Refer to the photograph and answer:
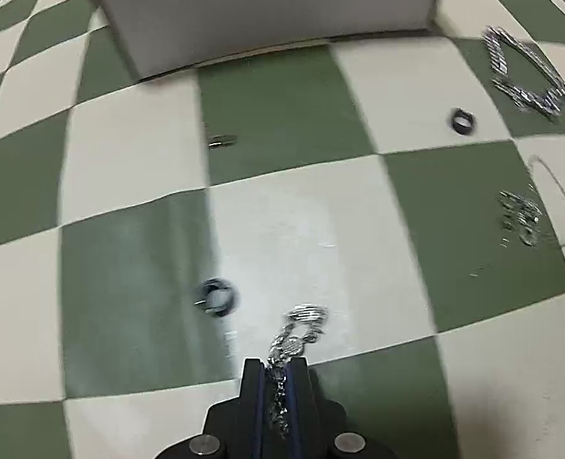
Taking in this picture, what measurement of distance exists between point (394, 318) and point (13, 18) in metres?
0.390

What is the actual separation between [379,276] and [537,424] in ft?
0.290

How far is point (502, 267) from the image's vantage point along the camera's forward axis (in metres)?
0.134

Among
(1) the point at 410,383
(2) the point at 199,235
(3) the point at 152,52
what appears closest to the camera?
(1) the point at 410,383

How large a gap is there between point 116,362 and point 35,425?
50mm

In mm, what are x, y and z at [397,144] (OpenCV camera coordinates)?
(50, -38, 159)

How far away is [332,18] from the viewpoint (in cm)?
17.4

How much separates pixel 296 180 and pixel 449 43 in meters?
0.132

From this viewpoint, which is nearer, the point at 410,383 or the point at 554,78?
the point at 410,383

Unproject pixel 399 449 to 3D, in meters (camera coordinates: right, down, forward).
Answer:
(0.041, 0.074, 0.110)

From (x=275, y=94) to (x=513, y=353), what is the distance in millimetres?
152

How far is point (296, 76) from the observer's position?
7.02 inches

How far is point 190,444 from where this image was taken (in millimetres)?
68

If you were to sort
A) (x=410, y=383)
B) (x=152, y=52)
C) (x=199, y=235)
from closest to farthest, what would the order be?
(x=410, y=383) < (x=199, y=235) < (x=152, y=52)

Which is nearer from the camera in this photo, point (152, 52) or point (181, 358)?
point (181, 358)

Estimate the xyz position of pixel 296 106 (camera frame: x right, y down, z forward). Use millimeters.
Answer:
(7, -57, 170)

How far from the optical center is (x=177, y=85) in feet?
0.595

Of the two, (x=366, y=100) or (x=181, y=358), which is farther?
(x=366, y=100)

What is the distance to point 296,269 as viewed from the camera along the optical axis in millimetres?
139

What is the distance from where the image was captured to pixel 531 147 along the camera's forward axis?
0.515 ft

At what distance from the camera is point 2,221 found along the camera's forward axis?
157 millimetres

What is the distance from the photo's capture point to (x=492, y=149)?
15.7cm

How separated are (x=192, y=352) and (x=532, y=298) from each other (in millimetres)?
134
